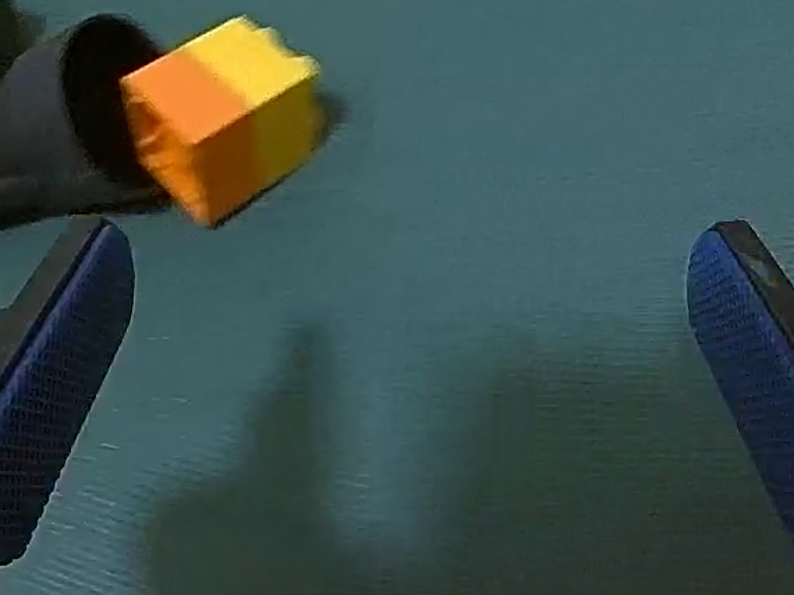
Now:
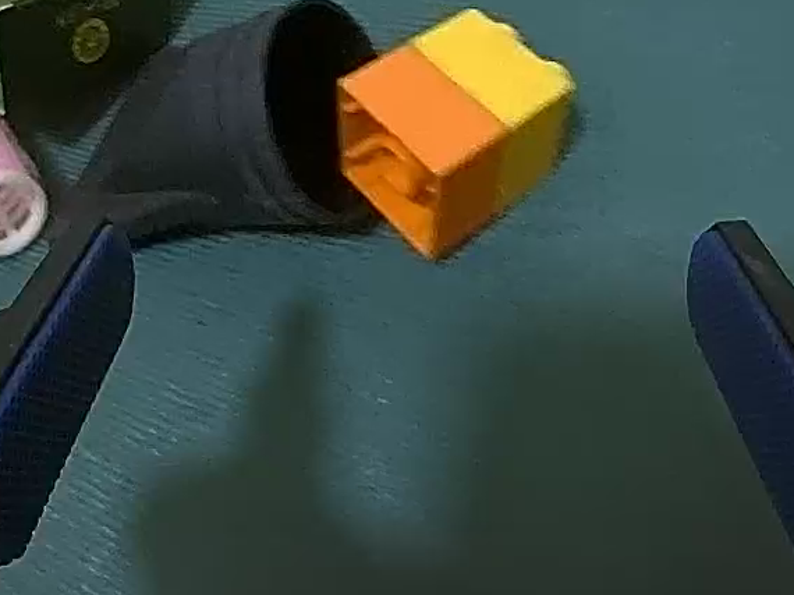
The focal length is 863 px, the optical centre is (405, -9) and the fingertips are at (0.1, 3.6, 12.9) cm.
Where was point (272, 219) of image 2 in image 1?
[85, 199]
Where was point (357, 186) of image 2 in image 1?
[149, 169]
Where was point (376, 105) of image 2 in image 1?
[155, 97]
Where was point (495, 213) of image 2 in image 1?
[264, 186]
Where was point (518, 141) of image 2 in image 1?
[267, 120]
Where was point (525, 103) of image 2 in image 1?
[271, 89]
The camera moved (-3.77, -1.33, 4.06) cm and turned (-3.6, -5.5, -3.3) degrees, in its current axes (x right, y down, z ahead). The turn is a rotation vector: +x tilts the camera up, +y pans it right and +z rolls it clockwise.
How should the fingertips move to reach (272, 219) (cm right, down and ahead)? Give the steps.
Same point in image 1: (85, 199)
Lens distortion: too large to triangulate
Depth by eye ≈ 18.5 cm
Right of the camera ≈ -3.0 cm
Down from the camera ≈ 5.1 cm
Offset = (right, down, depth) − fingertips = (-3.0, 5.1, 18.5) − (0.1, 3.6, 12.9) = (-3.1, 1.5, 5.6) cm
Between the fingers? no
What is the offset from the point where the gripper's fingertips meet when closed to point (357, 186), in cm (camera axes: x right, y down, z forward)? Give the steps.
Same point in image 1: (149, 169)
Lens distortion: too large to triangulate
Depth by eye ≈ 18.8 cm
Right of the camera = (x − centre x) × depth ÷ focal length = (357 − 405) × 18.8 ÷ 863 = -1.0 cm
Down from the camera = (y − centre y) × depth ÷ focal length = (186 − (-9)) × 18.8 ÷ 863 = 4.2 cm
Offset = (right, down, depth) − fingertips = (-1.0, 4.2, 18.8) − (0.1, 3.6, 12.9) = (-1.1, 0.6, 5.9) cm
Between the fingers? no
